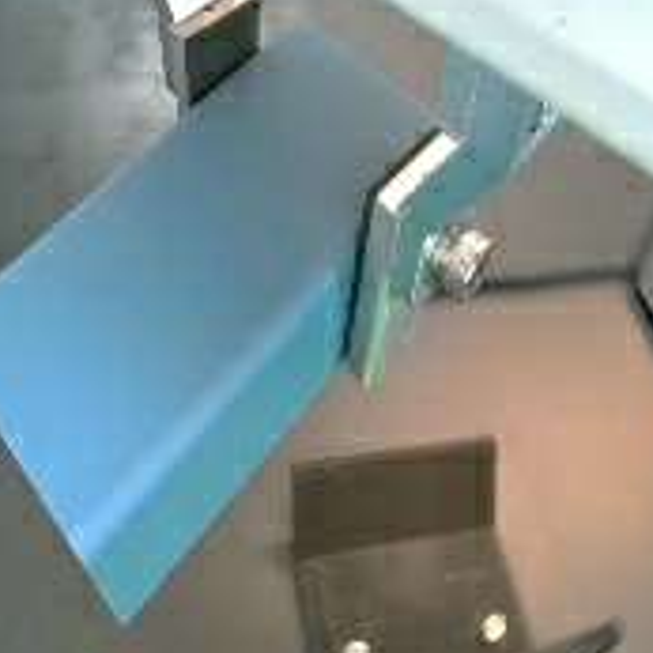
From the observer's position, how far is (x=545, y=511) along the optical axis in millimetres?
373

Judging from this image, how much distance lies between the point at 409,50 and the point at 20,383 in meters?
0.387

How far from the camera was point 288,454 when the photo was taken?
368 millimetres

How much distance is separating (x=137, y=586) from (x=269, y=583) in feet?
0.729

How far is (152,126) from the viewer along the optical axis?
39.6 centimetres

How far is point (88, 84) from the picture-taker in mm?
385

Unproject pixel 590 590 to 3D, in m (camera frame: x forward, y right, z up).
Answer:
(0.350, 0.150, -0.114)

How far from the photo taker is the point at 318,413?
1.273 ft

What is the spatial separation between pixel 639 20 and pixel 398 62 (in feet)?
1.295

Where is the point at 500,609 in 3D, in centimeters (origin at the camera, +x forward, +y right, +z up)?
(32.8, 9.4, -11.6)

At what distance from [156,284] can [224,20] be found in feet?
0.190

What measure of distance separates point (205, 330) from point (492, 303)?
14.77 inches

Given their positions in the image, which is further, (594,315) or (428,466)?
(594,315)

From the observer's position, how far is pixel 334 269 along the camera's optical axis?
12.8 centimetres

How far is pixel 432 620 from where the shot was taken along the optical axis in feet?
1.044

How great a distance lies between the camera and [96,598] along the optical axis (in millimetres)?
302

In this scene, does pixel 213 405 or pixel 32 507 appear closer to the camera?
pixel 213 405

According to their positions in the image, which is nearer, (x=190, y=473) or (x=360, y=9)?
(x=190, y=473)

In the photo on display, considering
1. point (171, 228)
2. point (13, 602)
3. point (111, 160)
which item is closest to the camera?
point (171, 228)

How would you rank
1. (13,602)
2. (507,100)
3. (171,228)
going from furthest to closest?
(13,602) > (171,228) > (507,100)

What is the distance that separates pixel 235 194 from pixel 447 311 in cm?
33.5

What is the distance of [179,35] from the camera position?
14.2 centimetres

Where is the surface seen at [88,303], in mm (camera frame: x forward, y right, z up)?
(117, -49, 4)
